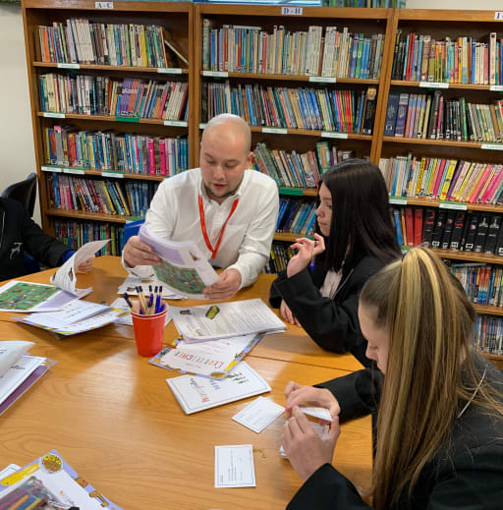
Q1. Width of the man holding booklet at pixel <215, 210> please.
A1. 1.4ft

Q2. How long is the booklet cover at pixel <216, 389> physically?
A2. 0.7ft

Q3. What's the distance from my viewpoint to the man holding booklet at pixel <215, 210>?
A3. 8.0ft

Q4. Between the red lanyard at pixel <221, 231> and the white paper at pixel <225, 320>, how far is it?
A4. 1.9ft

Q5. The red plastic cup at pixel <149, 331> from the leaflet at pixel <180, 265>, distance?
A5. 0.8ft

